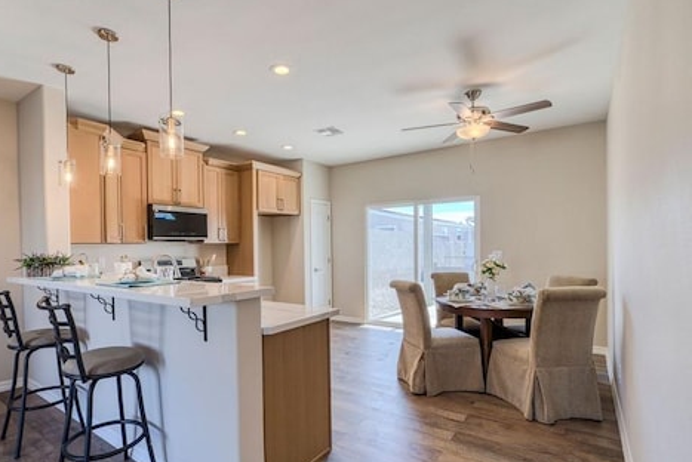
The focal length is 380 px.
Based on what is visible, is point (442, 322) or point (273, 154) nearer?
point (442, 322)

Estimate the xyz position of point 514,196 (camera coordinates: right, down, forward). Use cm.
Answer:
(216, -43, 522)

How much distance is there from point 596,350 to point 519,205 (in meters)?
1.93

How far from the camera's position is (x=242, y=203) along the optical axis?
5.51 meters

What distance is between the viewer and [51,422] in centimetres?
260

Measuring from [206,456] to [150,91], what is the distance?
3.00 m

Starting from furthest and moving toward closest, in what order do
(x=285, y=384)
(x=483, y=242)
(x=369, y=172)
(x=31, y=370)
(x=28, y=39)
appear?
(x=369, y=172)
(x=483, y=242)
(x=31, y=370)
(x=28, y=39)
(x=285, y=384)

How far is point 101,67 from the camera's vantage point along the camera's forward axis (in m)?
2.86

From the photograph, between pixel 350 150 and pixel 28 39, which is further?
pixel 350 150

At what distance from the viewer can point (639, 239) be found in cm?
205

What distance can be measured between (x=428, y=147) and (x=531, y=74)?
2.34 metres

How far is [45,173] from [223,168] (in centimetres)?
241

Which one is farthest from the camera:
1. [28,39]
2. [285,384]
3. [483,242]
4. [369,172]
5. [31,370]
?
[369,172]

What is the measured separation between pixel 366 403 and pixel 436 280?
194 cm

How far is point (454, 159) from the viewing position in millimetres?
5660

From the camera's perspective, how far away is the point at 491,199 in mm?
5357

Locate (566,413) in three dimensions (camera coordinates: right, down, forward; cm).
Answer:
(160, 135, 289)

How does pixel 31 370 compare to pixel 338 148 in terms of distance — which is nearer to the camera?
pixel 31 370

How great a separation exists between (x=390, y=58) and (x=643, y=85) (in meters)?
1.58

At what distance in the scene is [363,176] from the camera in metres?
6.45

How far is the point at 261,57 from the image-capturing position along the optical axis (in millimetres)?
2841

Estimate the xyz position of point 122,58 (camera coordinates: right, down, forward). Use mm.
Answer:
(-1649, -1260, 2740)

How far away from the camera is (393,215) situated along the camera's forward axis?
6.22 m
